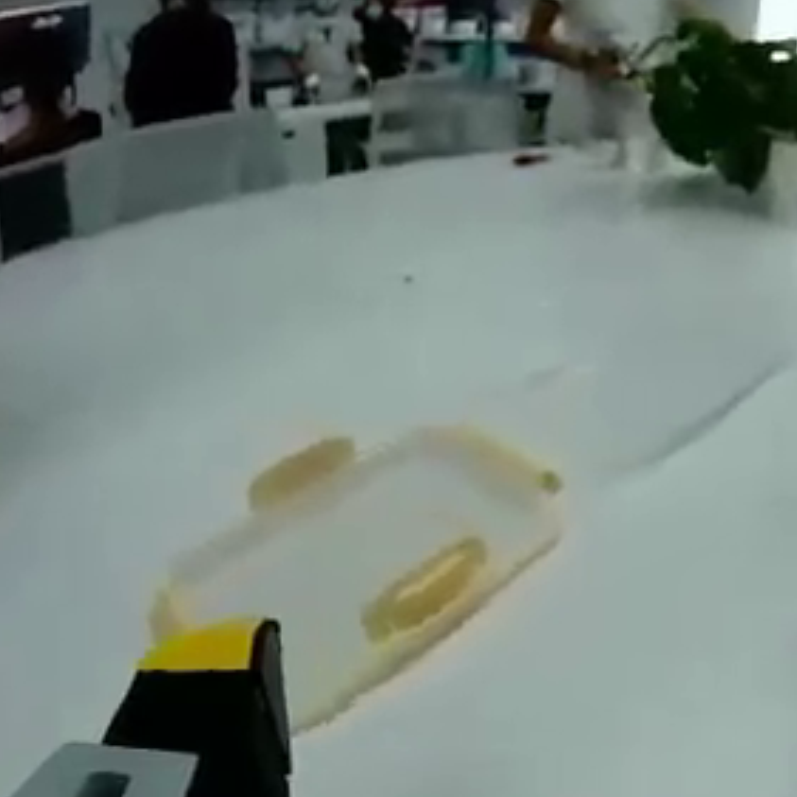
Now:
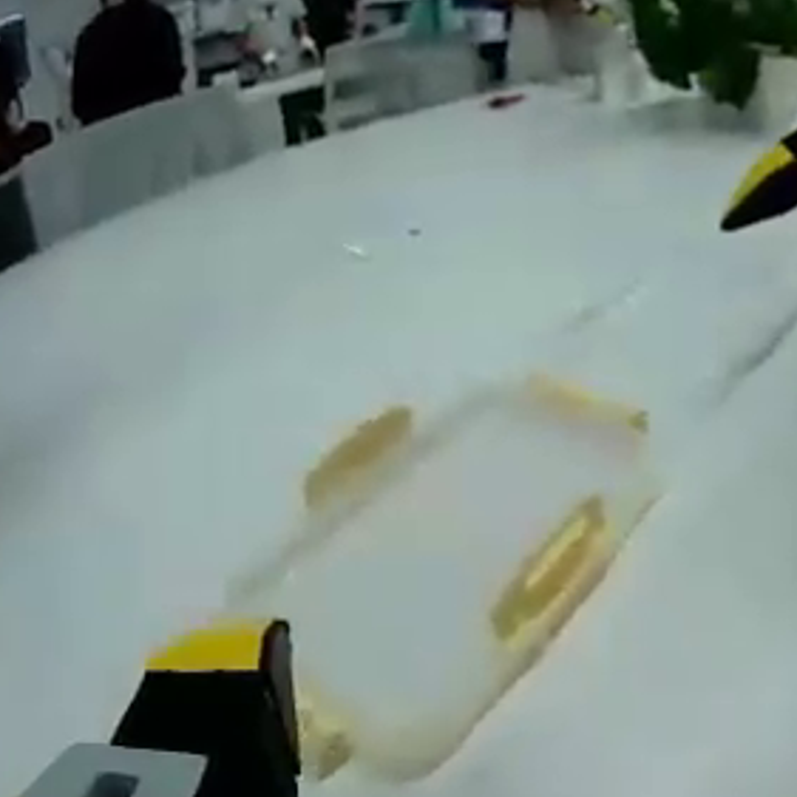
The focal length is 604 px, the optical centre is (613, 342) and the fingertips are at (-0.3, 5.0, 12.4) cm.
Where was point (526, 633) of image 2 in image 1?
[397, 641]
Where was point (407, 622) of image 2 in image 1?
[309, 617]
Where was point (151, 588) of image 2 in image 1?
[119, 566]
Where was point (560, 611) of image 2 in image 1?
[434, 629]
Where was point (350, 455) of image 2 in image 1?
[292, 472]
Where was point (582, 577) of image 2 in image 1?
[461, 603]
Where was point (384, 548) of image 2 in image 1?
[306, 555]
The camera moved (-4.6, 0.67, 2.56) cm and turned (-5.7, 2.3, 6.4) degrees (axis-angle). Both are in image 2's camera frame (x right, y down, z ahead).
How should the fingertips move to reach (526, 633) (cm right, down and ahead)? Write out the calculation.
In image 1: (397, 641)
Lens distortion: too large to triangulate
Estimated depth: about 16.8 cm
Right of the camera: about -2.7 cm
Down from the camera: about 8.9 cm
Offset = (right, down, depth) - fingertips = (-2.7, 8.9, 16.8) - (-0.3, 5.0, 12.4) = (-2.4, 3.9, 4.4) cm
Between the fingers? no
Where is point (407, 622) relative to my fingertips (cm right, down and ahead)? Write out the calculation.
In image 1: (309, 617)
Lens distortion: too large to triangulate
Estimated depth: about 18.2 cm
Right of the camera: about -7.1 cm
Down from the camera: about 9.6 cm
Offset = (right, down, depth) - fingertips = (-7.1, 9.6, 18.2) - (-0.3, 5.0, 12.4) = (-6.8, 4.6, 5.8) cm
Between the fingers? no
